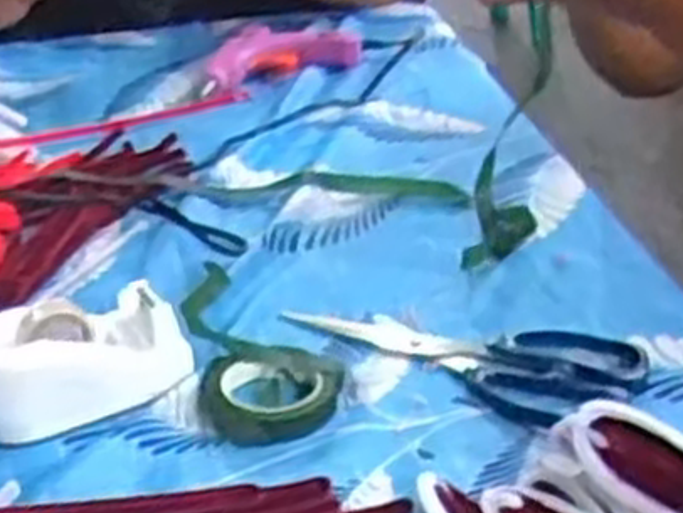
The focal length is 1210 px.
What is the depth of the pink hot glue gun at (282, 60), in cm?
94.5
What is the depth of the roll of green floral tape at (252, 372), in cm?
59.8
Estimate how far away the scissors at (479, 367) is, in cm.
59.9
